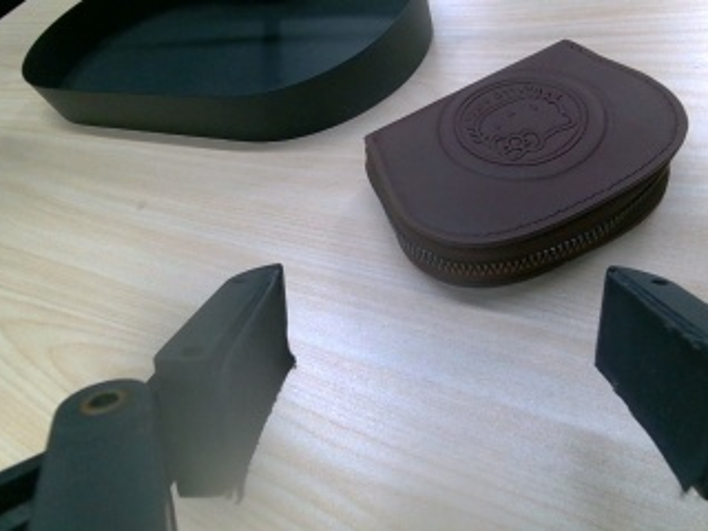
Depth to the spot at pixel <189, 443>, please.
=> 0.07 metres
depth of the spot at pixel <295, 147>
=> 0.25 metres
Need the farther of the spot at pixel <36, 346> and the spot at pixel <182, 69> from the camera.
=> the spot at pixel <182, 69>
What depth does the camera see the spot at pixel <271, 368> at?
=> 0.09 metres
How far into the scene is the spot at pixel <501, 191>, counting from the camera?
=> 0.15 metres
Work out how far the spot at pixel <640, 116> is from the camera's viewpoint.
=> 0.15 metres
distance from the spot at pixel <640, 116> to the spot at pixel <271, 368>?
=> 0.15 metres
